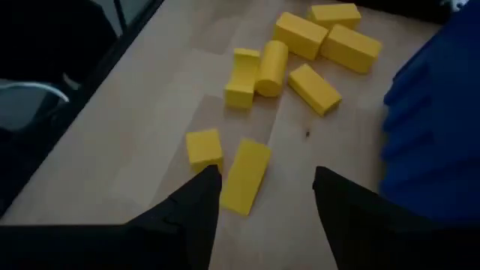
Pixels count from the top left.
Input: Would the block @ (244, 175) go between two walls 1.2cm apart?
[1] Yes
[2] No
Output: 2
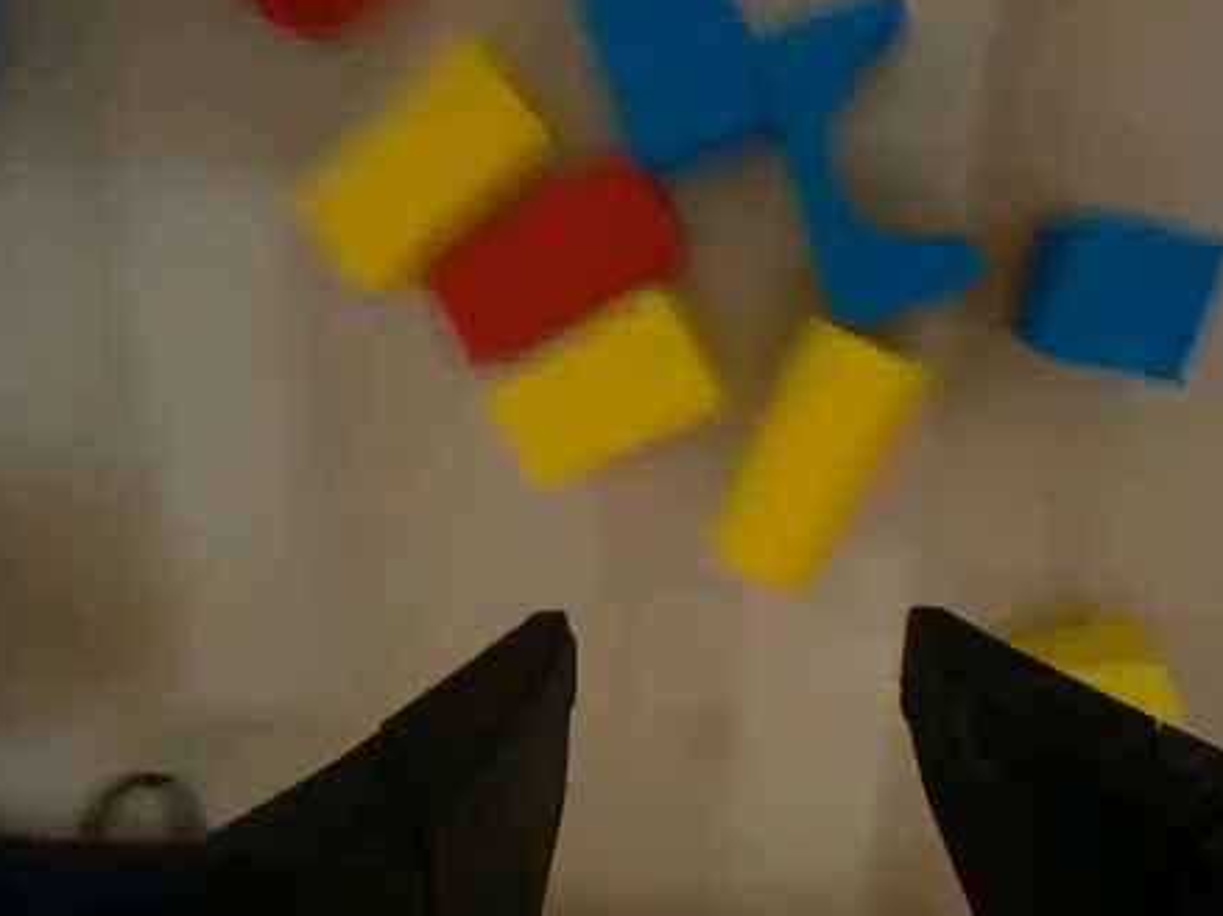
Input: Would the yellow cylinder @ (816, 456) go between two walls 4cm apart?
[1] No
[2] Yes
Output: 2
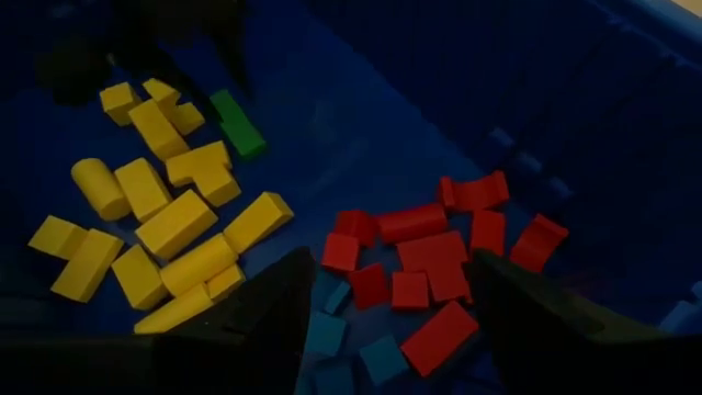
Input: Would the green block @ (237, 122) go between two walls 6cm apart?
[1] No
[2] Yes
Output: 2
